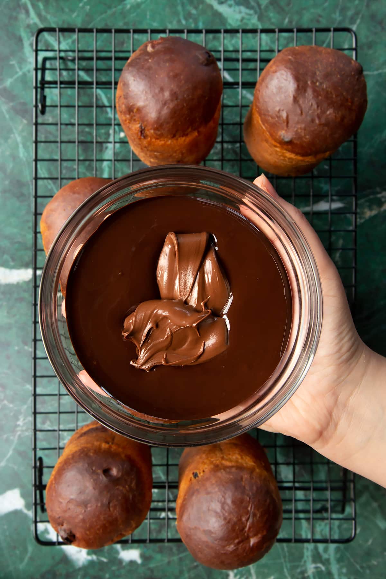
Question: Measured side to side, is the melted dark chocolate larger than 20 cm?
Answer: nope

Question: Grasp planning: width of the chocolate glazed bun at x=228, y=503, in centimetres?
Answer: 8.6 cm

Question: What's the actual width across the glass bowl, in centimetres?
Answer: 19.4 cm

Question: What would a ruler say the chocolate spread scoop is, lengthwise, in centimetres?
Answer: 8.9 cm

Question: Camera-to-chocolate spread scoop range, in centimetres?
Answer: 39.8 cm

